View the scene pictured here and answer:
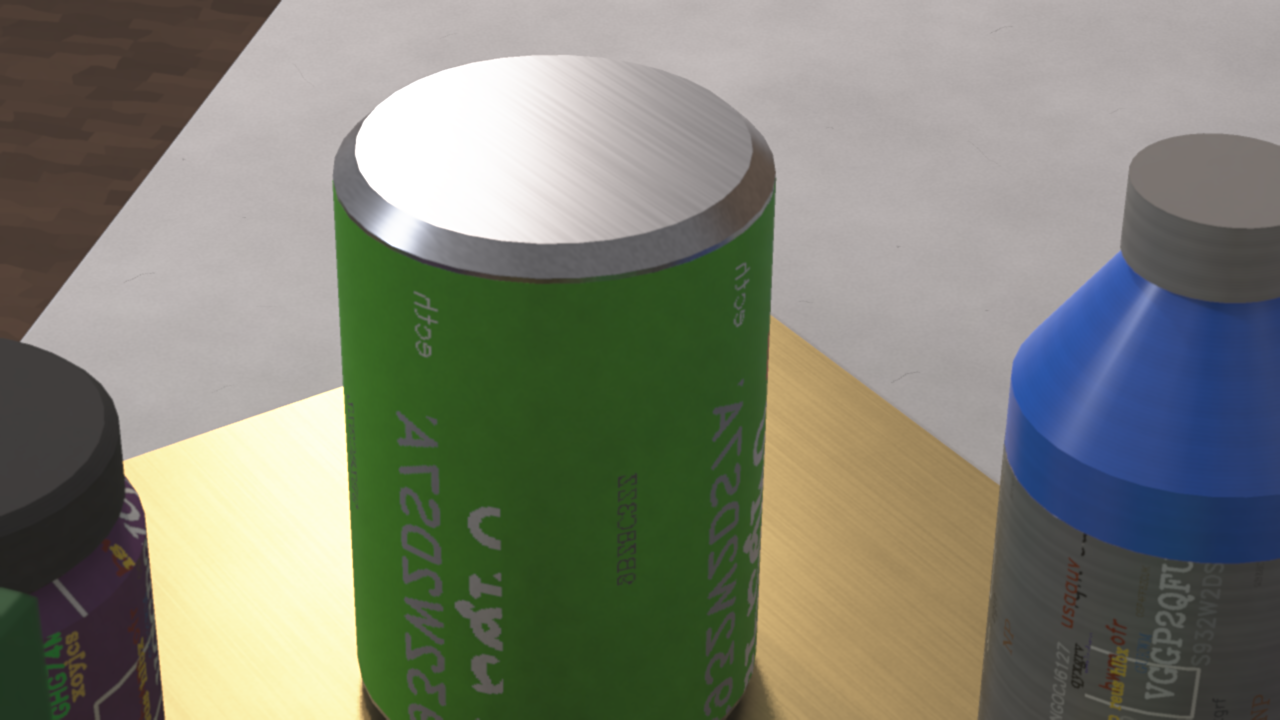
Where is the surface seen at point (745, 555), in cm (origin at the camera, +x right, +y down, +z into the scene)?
(1.9, 3.4, 51.0)

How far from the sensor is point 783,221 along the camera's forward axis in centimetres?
68.9

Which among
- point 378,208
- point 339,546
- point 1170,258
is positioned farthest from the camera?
point 339,546

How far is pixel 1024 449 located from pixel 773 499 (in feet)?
0.44

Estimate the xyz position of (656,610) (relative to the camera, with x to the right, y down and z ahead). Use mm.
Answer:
(3, 43, 495)

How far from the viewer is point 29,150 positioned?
2252 millimetres

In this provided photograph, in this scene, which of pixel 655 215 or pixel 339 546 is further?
pixel 339 546

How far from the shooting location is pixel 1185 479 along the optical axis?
0.44 metres

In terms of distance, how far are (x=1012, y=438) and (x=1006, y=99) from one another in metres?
0.29

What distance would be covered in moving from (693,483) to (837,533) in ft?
0.32

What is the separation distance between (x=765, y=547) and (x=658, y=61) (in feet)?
0.72

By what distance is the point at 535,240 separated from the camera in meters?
0.46

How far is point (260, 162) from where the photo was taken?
2.331ft

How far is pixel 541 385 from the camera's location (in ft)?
1.53

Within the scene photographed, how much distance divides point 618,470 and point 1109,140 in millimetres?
286

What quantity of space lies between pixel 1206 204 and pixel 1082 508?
5.1cm

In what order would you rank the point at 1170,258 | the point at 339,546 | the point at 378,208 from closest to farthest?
the point at 1170,258
the point at 378,208
the point at 339,546

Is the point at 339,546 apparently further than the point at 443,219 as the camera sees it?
Yes

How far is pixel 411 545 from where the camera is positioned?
493mm

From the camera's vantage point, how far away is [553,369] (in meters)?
0.46

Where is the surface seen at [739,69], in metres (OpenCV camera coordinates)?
(0.026, -0.076, 0.756)

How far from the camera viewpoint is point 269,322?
648 millimetres
